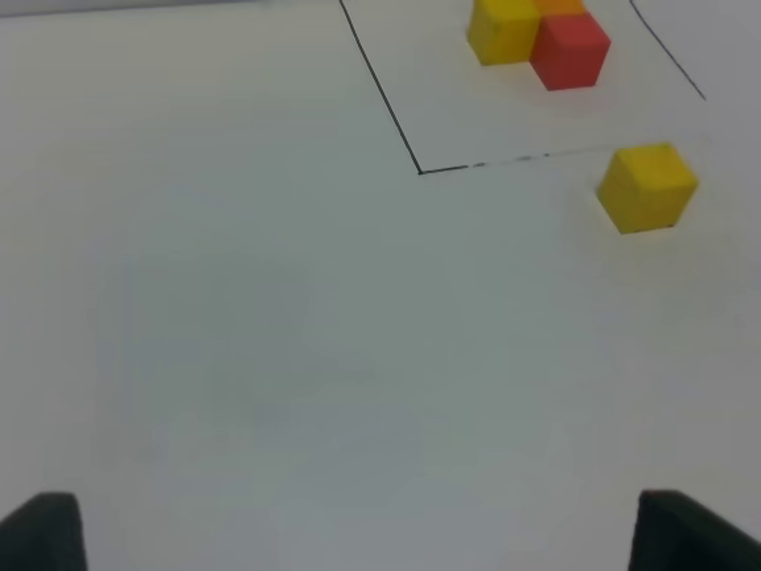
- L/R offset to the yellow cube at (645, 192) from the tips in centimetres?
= right: 18
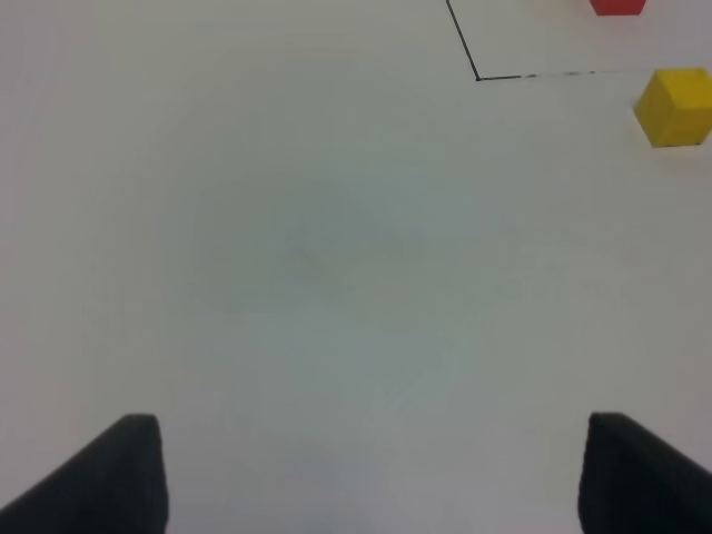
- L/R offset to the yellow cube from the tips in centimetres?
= right: 21
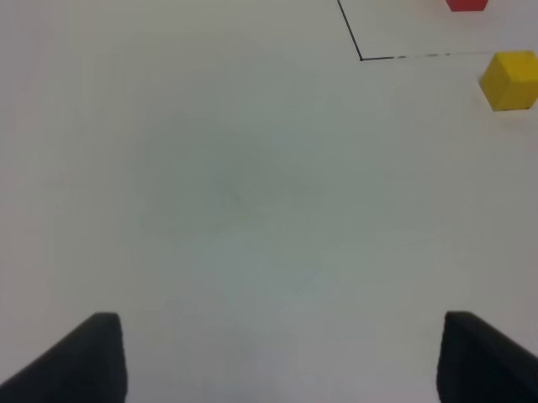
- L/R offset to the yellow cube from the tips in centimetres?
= right: 21
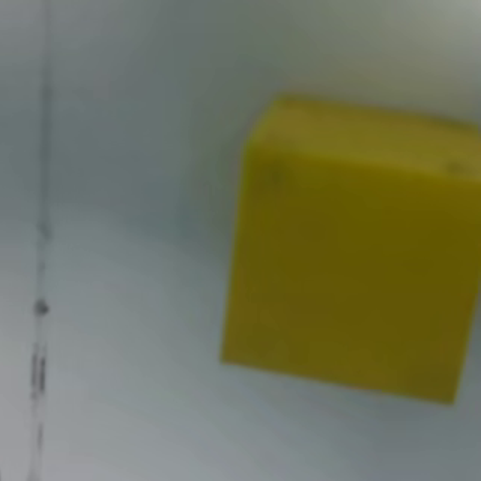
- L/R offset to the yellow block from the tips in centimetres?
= right: 1
